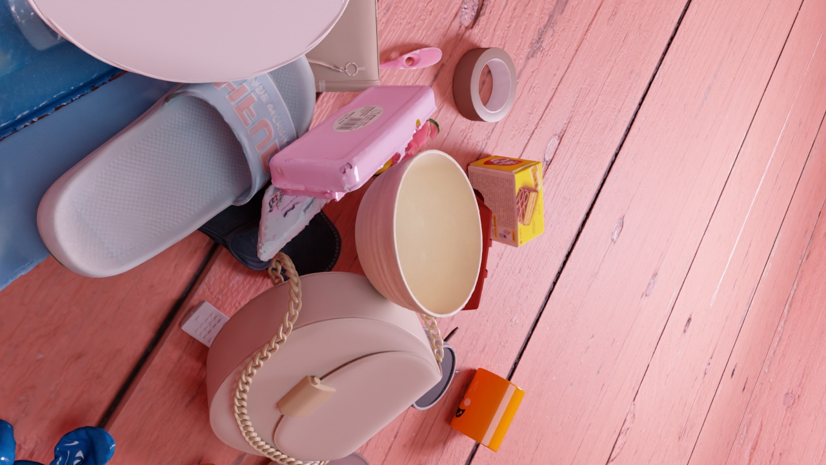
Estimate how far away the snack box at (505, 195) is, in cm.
80.3
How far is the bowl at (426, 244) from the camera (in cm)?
55.1
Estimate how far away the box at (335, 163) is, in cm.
52.4
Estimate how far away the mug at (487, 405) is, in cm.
89.3
